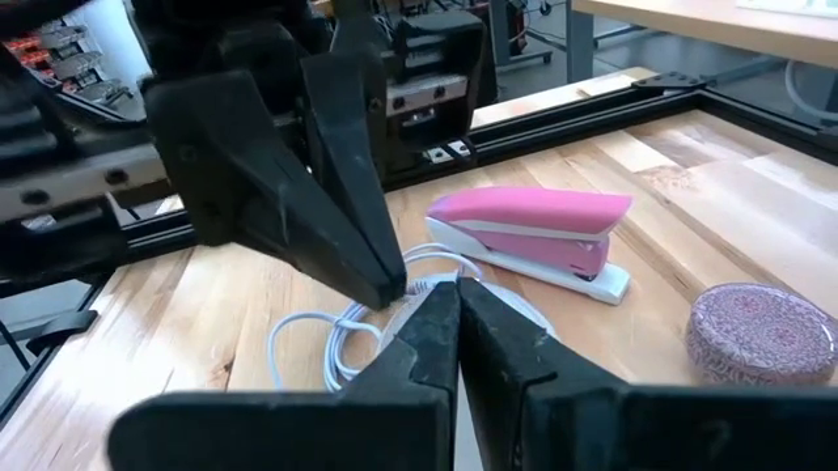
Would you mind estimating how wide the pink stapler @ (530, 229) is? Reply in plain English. Best guess: 6.3 centimetres.
